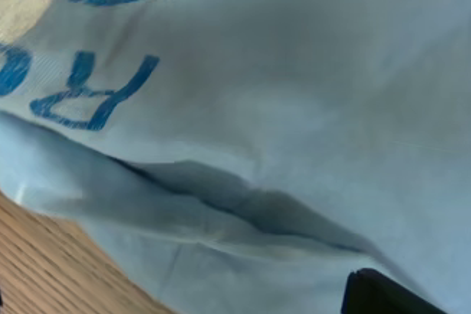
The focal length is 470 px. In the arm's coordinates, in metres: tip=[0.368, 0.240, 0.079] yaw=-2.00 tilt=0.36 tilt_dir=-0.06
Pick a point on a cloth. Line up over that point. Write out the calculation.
Cloth: pixel (291, 150)
Spot straight below the gripper: (201, 193)
Gap right in the picture ≈ 0.034 m
Gap up in the picture ≈ 0.018 m
Picture right, in the arm's axes = (cos(yaw), sin(yaw)) = (cos(-2.00), sin(-2.00)) = (-0.416, -0.909)
Picture up, in the arm's axes = (-sin(yaw), cos(yaw)) = (0.909, -0.416)
Move = gap right * picture right + gap up * picture up = 0.034 * (-0.416, -0.909) + 0.018 * (0.909, -0.416) = (0.002, -0.038) m
New position = tip + move = (0.368, 0.240) + (0.002, -0.038) = (0.370, 0.202) m
Distance to move = sqrt(0.002^2 + (-0.038)^2) = 0.038 m
Already lined up (within 0.02 m)? 0.038 >= 0.02, so no
